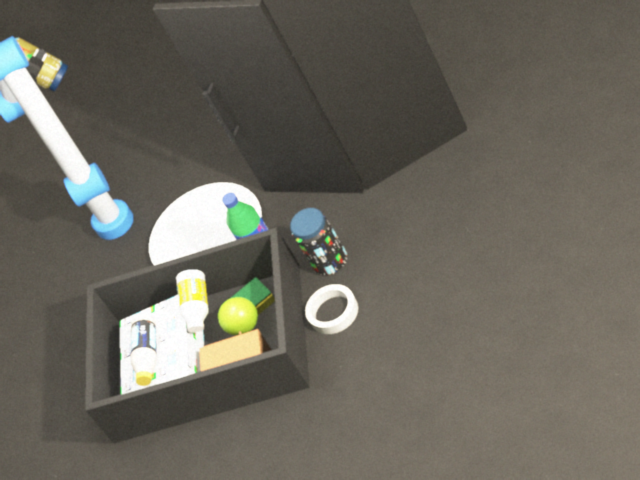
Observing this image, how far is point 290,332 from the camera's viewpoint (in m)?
3.31

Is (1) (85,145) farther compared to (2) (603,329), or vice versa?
(1) (85,145)

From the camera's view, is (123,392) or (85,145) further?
(85,145)

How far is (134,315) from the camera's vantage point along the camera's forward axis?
350.5cm

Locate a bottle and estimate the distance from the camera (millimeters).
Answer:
[143,347], 3362 millimeters

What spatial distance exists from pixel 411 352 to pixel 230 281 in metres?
0.43

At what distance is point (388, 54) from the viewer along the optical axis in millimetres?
3373

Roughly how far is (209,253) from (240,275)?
9.1 centimetres

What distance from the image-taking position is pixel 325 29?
10.750ft

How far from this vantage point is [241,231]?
3448 mm

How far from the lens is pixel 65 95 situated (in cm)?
409.2

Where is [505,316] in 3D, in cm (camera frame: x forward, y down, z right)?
(326.6, 13.9, 33.6)

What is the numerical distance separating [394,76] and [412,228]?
0.30 metres

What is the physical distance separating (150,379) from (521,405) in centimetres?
69.4

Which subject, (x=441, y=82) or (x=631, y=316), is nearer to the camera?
(x=631, y=316)

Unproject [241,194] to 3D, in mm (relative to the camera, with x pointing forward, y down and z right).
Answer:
(3679, -93, -160)

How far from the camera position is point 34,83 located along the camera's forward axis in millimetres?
3534

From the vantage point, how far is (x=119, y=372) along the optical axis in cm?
351.9
